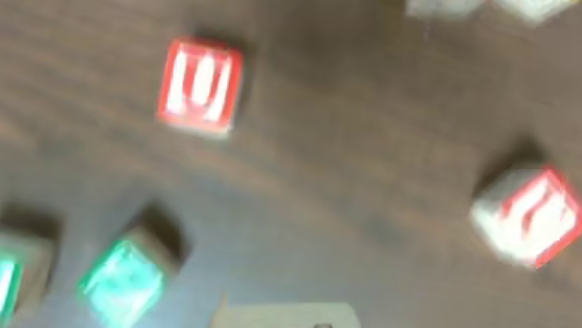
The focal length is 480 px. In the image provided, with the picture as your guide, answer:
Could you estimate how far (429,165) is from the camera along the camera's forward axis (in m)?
0.236

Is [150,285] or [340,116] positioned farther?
[340,116]

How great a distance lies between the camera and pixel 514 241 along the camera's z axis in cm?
20.9

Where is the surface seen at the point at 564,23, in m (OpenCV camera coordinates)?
(0.133, -0.068, 0.241)

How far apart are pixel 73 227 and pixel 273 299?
0.101m

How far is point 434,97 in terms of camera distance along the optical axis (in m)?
0.237

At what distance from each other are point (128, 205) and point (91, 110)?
0.048 metres

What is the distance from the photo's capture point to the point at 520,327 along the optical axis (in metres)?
0.237

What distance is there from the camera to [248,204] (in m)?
0.230

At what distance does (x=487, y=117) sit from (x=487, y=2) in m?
0.055

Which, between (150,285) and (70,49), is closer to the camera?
(150,285)

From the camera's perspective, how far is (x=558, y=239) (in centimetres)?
20.8

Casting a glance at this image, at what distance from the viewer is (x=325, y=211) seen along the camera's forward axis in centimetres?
23.2

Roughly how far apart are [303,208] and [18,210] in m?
0.135

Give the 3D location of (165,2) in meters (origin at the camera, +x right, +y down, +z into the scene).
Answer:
(-0.059, -0.075, 0.230)

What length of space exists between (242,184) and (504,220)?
0.386ft

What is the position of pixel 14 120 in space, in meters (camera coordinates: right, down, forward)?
(-0.130, -0.020, 0.224)

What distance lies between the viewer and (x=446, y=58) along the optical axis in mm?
237

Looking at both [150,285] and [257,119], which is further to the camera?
[257,119]

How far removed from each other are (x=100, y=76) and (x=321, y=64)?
10.4cm

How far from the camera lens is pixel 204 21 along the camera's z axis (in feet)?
0.758
